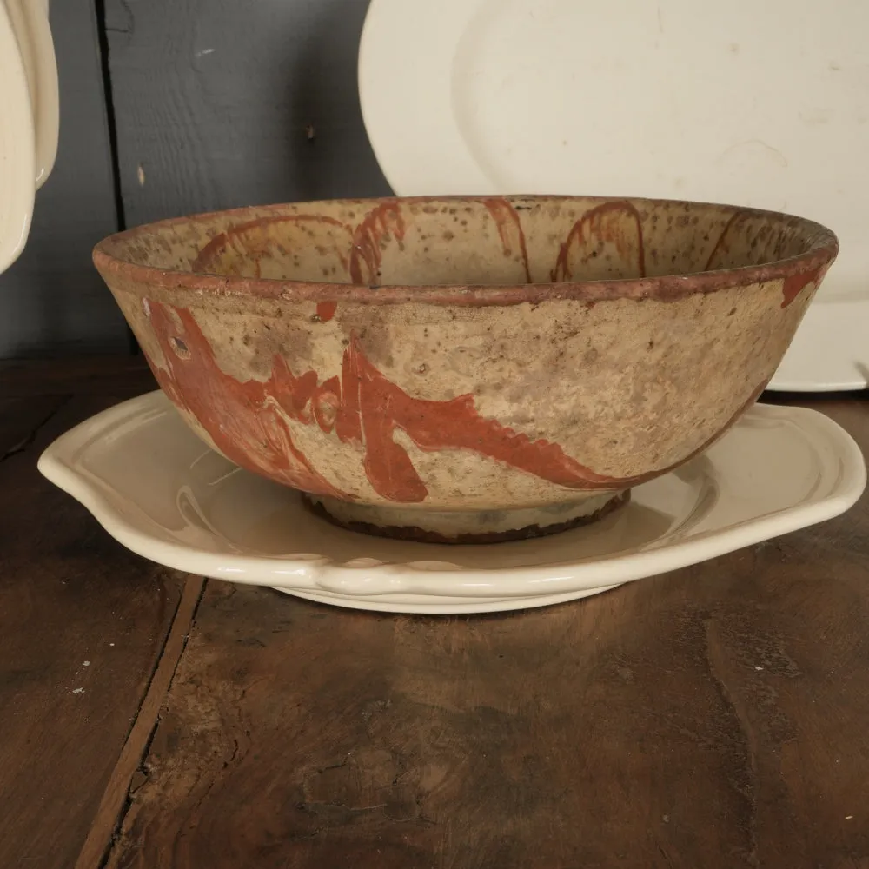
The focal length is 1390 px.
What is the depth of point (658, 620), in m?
0.543
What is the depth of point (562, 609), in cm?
54.9
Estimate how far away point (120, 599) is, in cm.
56.6
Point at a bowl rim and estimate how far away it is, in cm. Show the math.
Location: (468, 293)
Endpoints: (98, 267), (833, 256)
Span in the image = √((833 − 98)² + (267 − 256)²) = 735 px
True span ≈ 24.6 cm
Distance = focal length × true span / span in the image = 1390 × 24.6 / 735 = 46.5 cm
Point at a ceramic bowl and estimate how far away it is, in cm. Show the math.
Location: (464, 348)
Endpoints: (146, 353), (792, 332)
Span in the image = √((792 − 146)² + (353 − 332)²) = 646 px
True span ≈ 23.2 cm
Distance = focal length × true span / span in the image = 1390 × 23.2 / 646 = 49.9 cm
